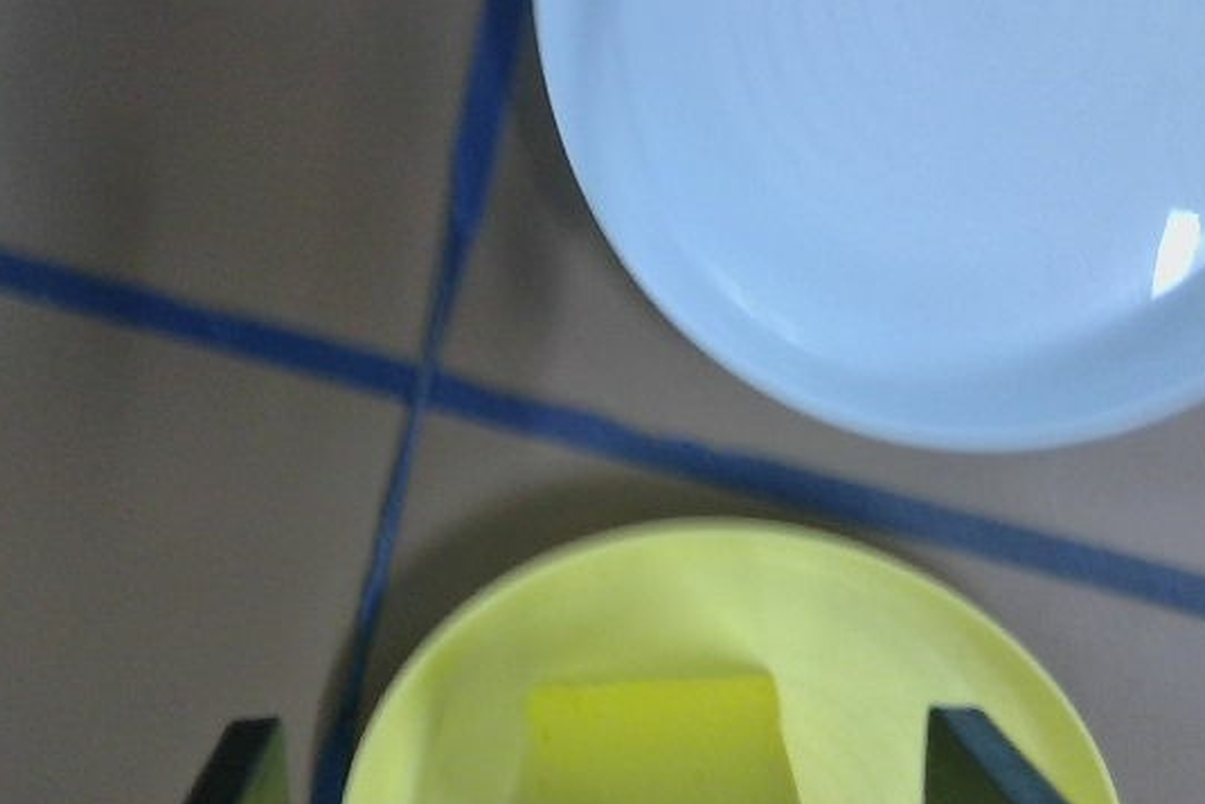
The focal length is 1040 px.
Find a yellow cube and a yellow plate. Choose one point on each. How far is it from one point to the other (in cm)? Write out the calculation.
Yellow cube: pixel (658, 748), depth: about 25.0 cm
Yellow plate: pixel (451, 721), depth: about 27.6 cm
Gap in the image plane: about 5.2 cm
Depth gap = 27.6 - 25.0 = 2.6 cm
Total distance = sqrt(gap in the image plane^2 + depth gap^2) = sqrt(5.2^2 + 2.6^2) = 5.8 cm
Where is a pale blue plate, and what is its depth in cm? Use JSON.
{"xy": [875, 111], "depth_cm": 23.9}
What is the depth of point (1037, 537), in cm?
25.9
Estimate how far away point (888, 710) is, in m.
0.27
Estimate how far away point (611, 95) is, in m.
0.24
